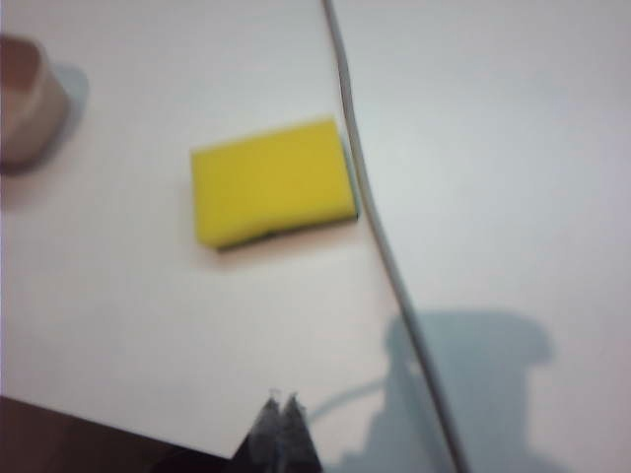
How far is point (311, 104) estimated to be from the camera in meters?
0.35

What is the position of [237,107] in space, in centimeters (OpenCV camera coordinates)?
(-6.8, -10.2, 36.1)

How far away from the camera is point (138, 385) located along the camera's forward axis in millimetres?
304

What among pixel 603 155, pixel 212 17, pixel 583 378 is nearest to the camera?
pixel 583 378

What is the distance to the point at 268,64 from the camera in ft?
1.21

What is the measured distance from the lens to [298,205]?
0.935ft

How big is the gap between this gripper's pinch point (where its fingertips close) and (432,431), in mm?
192

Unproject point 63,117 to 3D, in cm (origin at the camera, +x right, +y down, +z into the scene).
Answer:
(-21.4, -9.8, 37.5)

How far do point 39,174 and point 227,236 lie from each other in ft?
0.68

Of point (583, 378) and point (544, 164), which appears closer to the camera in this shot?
point (583, 378)

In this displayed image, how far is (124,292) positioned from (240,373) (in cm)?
10.9

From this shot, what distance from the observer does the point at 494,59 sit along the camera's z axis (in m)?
0.33

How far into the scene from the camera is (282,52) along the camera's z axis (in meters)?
0.37

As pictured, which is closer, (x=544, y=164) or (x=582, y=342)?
(x=582, y=342)

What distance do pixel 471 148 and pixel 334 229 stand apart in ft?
0.35

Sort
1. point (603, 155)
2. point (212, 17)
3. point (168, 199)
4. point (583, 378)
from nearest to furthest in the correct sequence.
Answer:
point (583, 378) → point (603, 155) → point (168, 199) → point (212, 17)

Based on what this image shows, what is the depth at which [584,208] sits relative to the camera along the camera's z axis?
27.7cm

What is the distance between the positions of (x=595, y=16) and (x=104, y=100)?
39.6 cm

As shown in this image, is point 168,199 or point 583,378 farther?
point 168,199

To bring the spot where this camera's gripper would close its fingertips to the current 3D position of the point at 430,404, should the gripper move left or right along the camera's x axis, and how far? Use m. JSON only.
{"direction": "right", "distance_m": 0.072}

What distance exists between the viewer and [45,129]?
354 mm

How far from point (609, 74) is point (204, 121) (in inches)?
11.65

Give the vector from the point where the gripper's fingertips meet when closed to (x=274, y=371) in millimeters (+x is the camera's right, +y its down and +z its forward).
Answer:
(-21, 50, 191)

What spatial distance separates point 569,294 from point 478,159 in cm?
10.2

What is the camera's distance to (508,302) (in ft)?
0.89

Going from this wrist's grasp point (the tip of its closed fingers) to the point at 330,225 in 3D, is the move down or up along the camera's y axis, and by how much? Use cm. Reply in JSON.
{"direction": "up", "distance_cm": 4.4}

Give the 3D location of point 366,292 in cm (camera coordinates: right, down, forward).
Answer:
(2.9, 3.7, 29.0)
